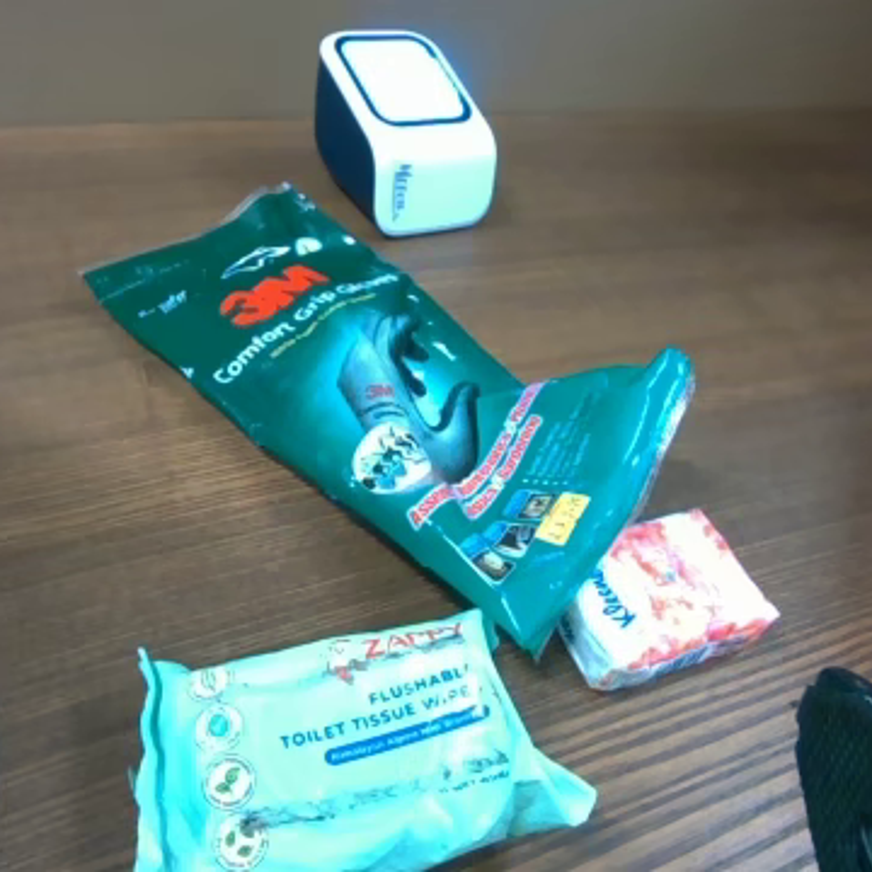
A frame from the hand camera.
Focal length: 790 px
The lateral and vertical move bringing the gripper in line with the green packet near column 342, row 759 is 1.4 cm left and 10.6 cm down.
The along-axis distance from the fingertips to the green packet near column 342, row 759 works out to 8.7 cm.
